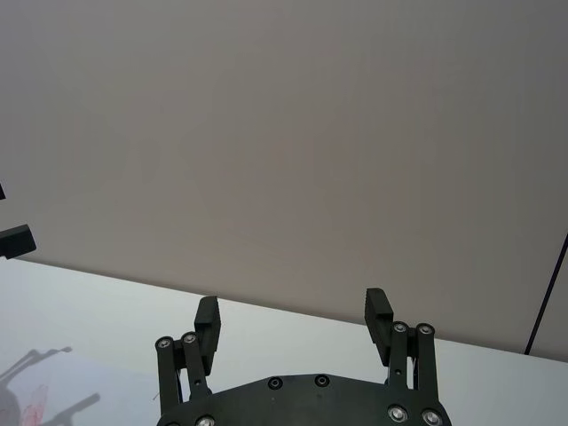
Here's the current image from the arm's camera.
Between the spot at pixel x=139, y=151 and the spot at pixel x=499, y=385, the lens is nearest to the spot at pixel x=499, y=385.
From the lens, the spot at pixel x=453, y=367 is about 15 in away.
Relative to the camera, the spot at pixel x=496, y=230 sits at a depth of 14 in.
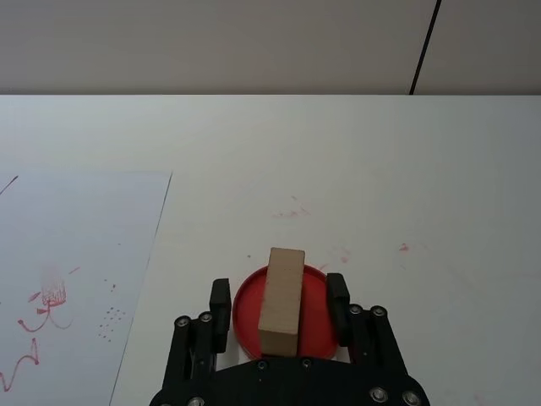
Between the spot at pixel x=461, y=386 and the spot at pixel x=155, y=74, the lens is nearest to the spot at pixel x=461, y=386.
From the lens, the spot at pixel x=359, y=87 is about 15 in away.
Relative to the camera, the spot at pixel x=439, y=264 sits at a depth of 9 in.
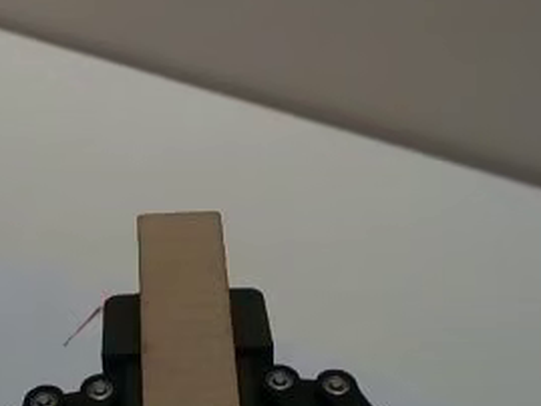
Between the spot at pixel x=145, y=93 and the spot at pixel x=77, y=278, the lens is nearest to the spot at pixel x=77, y=278.
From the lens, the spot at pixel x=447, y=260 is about 13 in away.
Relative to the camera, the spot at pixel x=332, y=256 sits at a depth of 13 in.
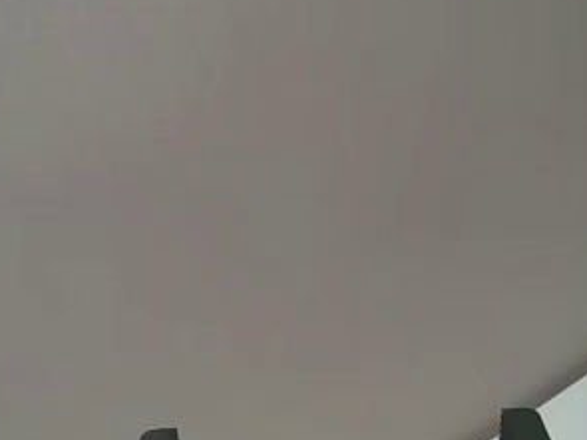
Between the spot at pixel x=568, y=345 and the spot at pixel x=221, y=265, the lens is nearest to the spot at pixel x=221, y=265.
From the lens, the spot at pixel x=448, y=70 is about 15 in away.
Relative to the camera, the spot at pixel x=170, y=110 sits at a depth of 13 in.
